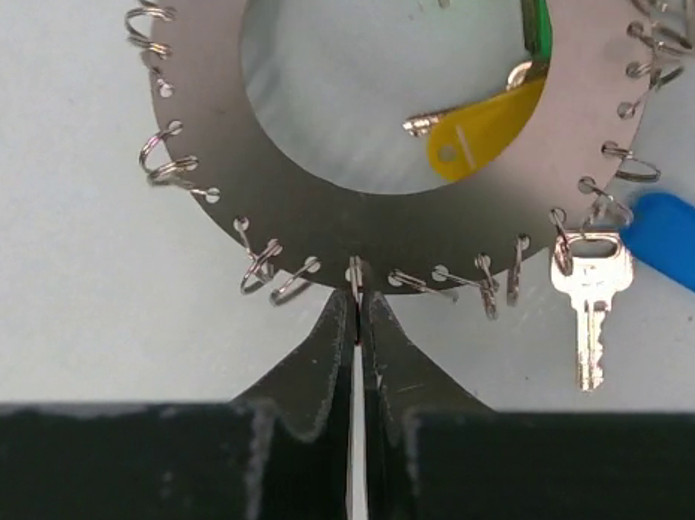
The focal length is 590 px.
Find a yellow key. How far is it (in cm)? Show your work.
Location: (468, 136)
Edges: (478, 103), (502, 149)
Size in pixels = sqrt((502 - 478)^2 + (149 - 103)^2) = 52 px
True size ≈ 1.6 cm
Distance = focal length * true size / size in pixels = 590 * 1.6 / 52 = 18.2 cm
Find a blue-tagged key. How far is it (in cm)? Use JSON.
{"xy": [680, 241], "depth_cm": 18.0}
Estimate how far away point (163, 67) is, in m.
0.184
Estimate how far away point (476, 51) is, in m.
0.187
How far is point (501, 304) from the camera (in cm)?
19.4
